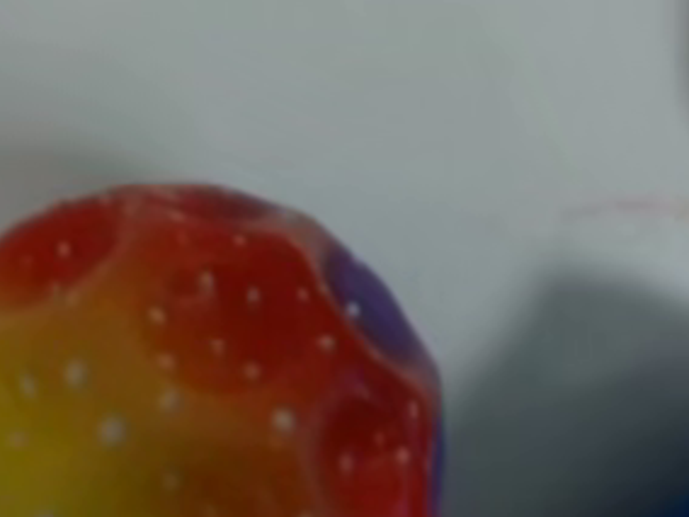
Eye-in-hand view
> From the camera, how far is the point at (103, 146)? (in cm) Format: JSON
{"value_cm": 20.2}
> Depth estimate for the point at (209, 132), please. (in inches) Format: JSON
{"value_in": 8.0}
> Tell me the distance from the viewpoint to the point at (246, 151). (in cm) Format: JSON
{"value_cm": 20.5}
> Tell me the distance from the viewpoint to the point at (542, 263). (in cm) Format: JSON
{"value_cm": 21.6}
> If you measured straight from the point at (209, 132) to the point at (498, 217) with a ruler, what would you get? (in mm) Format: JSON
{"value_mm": 44}
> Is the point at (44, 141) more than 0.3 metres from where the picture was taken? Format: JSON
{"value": false}
